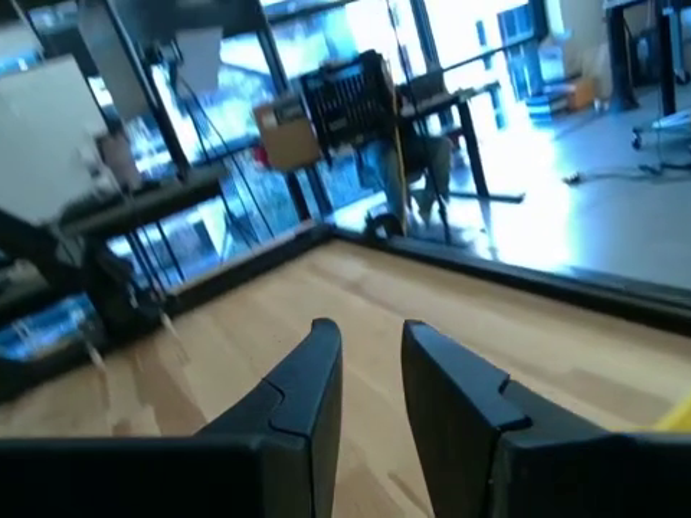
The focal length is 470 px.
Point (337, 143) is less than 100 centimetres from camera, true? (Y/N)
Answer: N.
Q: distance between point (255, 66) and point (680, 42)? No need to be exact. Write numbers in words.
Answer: Three hundred thirty-three centimetres.
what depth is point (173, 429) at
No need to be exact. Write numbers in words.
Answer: Forty-four centimetres.
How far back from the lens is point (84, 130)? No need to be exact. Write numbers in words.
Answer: Two hundred seventy-nine centimetres.
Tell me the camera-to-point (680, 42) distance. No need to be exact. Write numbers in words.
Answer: Three hundred sixty-eight centimetres.
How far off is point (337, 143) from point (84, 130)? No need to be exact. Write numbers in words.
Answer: One hundred sixty centimetres.
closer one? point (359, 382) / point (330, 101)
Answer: Point (359, 382).
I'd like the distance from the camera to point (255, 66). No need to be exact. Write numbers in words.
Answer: Three hundred seventy centimetres.
